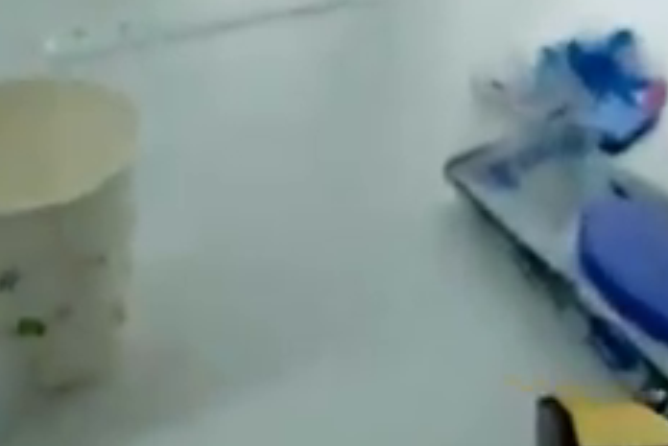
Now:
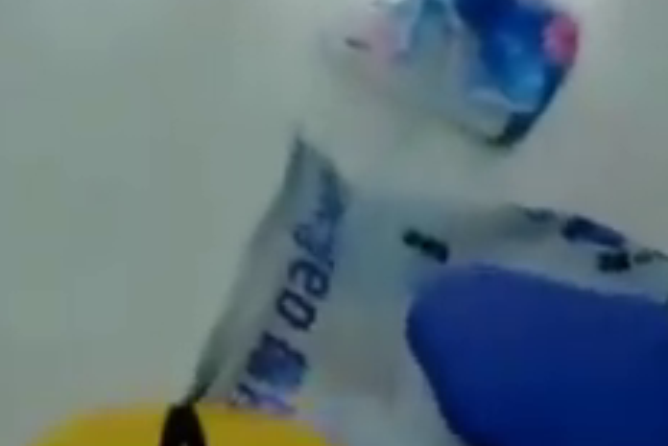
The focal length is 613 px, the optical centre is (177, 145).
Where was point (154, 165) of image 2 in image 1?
[361, 139]
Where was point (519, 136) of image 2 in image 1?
[613, 155]
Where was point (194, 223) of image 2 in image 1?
[388, 170]
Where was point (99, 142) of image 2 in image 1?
[324, 123]
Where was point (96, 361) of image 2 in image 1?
[325, 228]
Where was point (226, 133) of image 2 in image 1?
[409, 129]
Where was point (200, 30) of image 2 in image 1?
[391, 71]
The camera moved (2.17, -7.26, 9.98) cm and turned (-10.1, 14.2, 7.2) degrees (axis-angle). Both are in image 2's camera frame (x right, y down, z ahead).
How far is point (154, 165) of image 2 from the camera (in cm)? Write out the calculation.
Same point in image 1: (361, 139)
Lens distortion: small
With the camera's turn undone = (361, 139) rotated by (10.1, -14.2, -7.2) degrees = (197, 19)
Disparity in y = 19 - 165 = -146 px
Pixels from centre = 19 - 145 = -126 px
Depth = (focal length × move down - pixels from centre × move ahead) / disparity = (613 × (-7.26) - (-126) × 9.98) / (-146) = (-4450.38 - (-1257.48)) / (-146) = -3192.9 / (-146) = 21.9 cm
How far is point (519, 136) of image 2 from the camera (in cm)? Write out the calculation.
Same point in image 1: (613, 155)
Lens distortion: too large to triangulate
Depth by eye ≈ 23.5 cm
